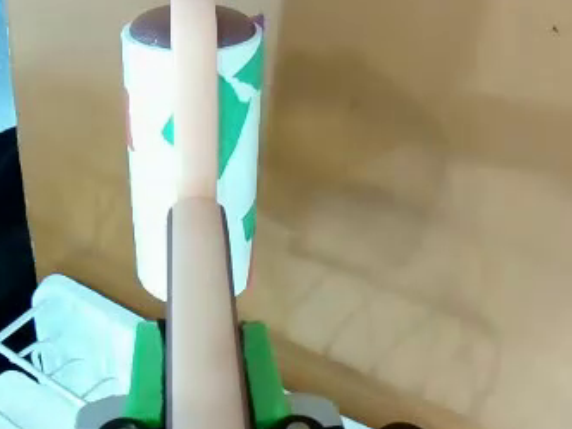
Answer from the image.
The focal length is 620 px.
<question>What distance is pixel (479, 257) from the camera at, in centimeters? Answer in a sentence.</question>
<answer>In this image, the depth of pixel (479, 257) is roughly 23.4 centimeters.</answer>
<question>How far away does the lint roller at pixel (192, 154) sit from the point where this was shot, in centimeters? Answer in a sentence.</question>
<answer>The distance from the camera to the lint roller at pixel (192, 154) is 15.2 centimeters.</answer>
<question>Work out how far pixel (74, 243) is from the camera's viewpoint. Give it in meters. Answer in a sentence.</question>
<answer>The camera sees pixel (74, 243) at a depth of 0.358 meters.</answer>
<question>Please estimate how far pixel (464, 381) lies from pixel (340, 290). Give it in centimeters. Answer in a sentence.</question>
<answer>Measured point to point, pixel (464, 381) and pixel (340, 290) are 7.0 centimeters apart.</answer>
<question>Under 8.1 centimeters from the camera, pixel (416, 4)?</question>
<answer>No.</answer>
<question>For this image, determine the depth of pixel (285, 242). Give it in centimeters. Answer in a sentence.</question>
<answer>Pixel (285, 242) appears at a camera distance of 27.8 centimeters.</answer>
